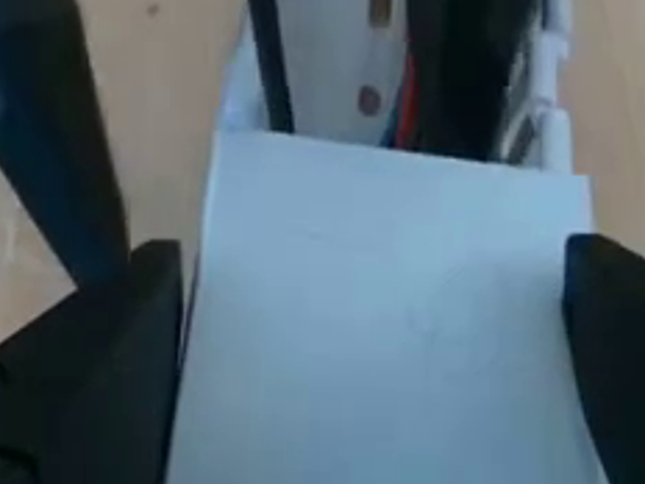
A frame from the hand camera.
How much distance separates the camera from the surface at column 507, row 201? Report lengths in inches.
3.8 in from the camera.
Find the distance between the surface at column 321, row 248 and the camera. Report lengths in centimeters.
I'd estimate 9.3 cm.
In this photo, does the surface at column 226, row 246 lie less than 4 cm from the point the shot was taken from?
no
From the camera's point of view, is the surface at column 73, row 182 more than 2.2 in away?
yes
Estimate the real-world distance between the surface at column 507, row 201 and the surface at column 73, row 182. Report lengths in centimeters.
Looks like 5.6 cm.
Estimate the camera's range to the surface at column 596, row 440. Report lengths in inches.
4.0 in or so.
